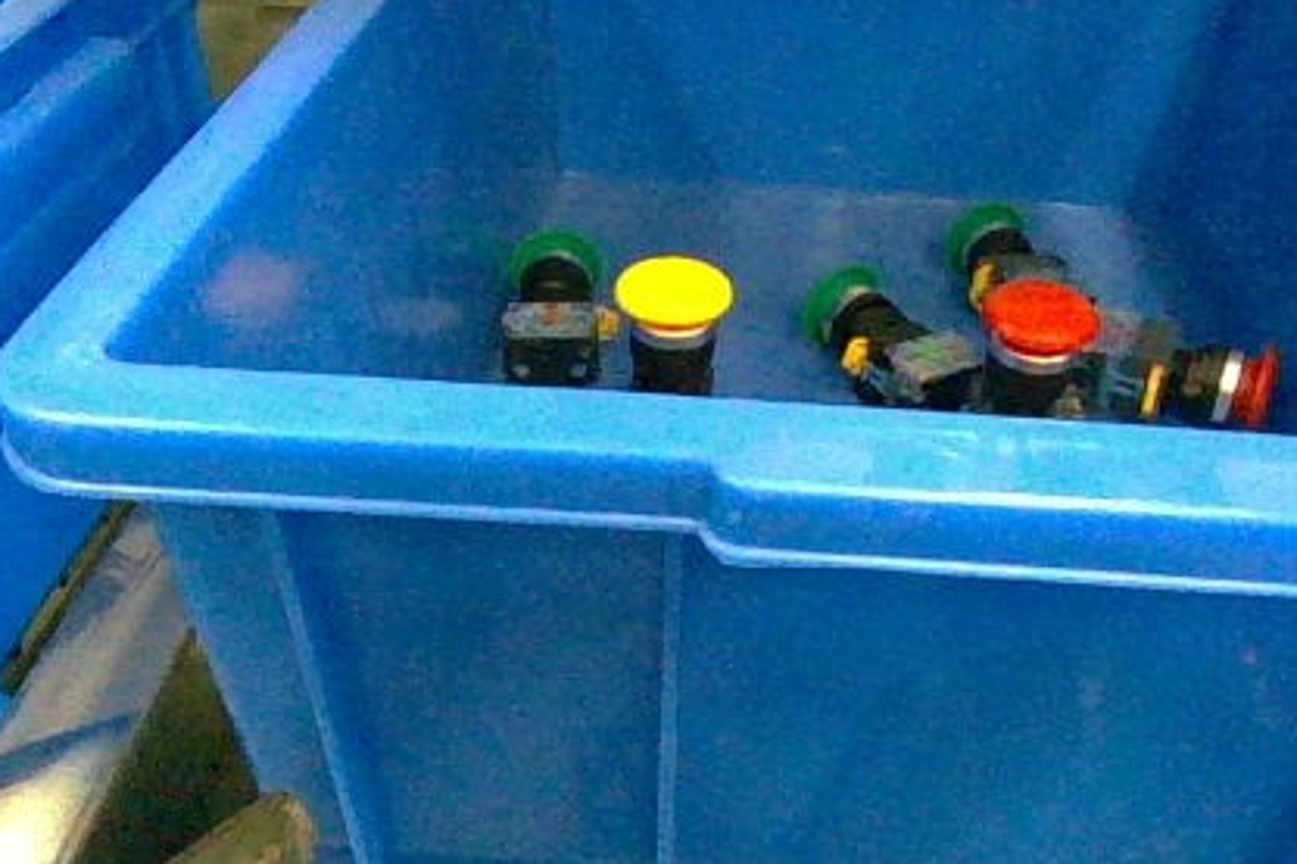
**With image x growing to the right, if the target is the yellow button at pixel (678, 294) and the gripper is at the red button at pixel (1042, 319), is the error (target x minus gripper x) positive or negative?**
negative

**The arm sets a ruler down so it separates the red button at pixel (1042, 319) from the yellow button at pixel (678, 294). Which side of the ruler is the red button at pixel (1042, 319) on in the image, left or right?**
right

